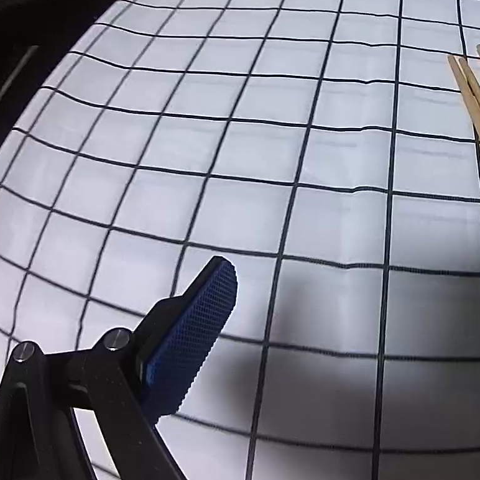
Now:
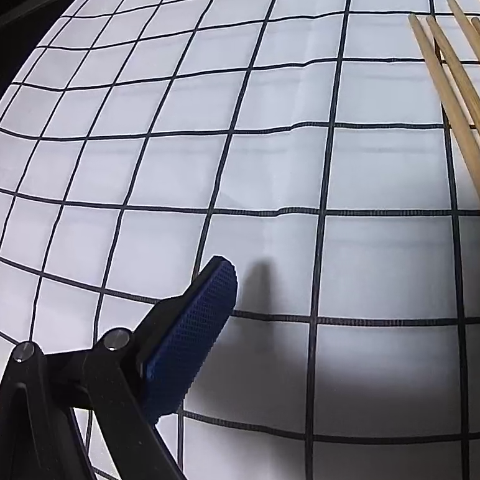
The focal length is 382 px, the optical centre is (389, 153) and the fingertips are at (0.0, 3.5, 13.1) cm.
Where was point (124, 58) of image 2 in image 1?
[194, 50]
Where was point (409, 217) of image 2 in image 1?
[450, 201]
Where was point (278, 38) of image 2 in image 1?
[343, 58]
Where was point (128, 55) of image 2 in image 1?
[198, 48]
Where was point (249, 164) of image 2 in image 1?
[326, 152]
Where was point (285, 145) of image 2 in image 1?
[355, 141]
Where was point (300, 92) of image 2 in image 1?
[366, 104]
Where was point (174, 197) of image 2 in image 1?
[259, 171]
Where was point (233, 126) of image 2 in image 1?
[310, 123]
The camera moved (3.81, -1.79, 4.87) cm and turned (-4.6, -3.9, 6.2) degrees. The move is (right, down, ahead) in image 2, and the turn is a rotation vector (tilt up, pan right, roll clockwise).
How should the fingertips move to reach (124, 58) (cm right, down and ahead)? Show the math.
In image 1: (194, 50)
Lens distortion: too large to triangulate
Depth ~ 19.5 cm
Right of the camera ~ -16.9 cm
Down from the camera ~ -6.1 cm
From the fingertips = (right, down, depth) - fingertips = (-16.9, -6.1, 19.5) - (0.0, 3.5, 13.1) = (-16.9, -9.6, 6.4) cm
Between the fingers? no
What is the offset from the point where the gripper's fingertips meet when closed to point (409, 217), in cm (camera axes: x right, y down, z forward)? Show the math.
In image 1: (450, 201)
Lens distortion: small
With the camera's turn undone = (450, 201) rotated by (4.6, 3.9, -6.2) degrees = (480, 162)
Parallax in x = 480 - 409 = 71 px
Pixels from centre = 480 - 389 = 91 px
Depth = (focal length * move right - pixels from centre * move ahead) / parallax = (382 * 3.81 - 91 * 4.87) / 71 = (1455.42 - 443.17) / 71 = 1012.25 / 71 = 14.3 cm
Right of the camera = (x - centre x) * depth / focal length = (409 - 389) * 14.3 / 382 = 0.7 cm
Down from the camera = (y - centre y) * depth / focal length = (217 - 153) * 14.3 / 382 = 2.4 cm
From the fingertips = (right, down, depth) - fingertips = (0.7, 2.4, 14.3) - (0.0, 3.5, 13.1) = (0.7, -1.1, 1.2) cm
Between the fingers? no
